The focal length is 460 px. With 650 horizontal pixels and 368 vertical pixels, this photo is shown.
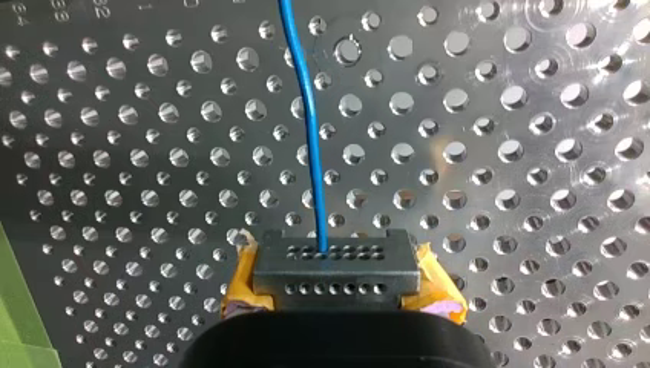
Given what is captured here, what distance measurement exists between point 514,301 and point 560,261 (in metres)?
0.03

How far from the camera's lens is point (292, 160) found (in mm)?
197

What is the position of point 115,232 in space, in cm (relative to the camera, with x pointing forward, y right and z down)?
(23.5, -10.7, 1.8)

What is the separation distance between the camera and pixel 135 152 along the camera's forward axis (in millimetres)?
213

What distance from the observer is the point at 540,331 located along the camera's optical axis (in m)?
0.20

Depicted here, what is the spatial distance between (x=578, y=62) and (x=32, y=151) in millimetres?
240

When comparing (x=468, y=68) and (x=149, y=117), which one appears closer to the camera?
(x=468, y=68)

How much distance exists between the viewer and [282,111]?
0.19 meters

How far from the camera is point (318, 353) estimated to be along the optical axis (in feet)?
0.24

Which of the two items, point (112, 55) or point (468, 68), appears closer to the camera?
point (468, 68)

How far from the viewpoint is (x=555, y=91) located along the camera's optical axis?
0.539 feet

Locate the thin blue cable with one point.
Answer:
[311,118]

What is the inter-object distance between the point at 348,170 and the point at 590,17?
0.10 metres

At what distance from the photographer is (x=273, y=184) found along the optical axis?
20.4cm

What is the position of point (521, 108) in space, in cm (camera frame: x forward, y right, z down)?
(16.9, 7.1, -3.2)

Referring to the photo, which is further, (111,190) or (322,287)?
(111,190)

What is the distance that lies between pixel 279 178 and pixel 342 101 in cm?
4.5

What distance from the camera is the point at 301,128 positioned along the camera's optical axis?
19.1cm
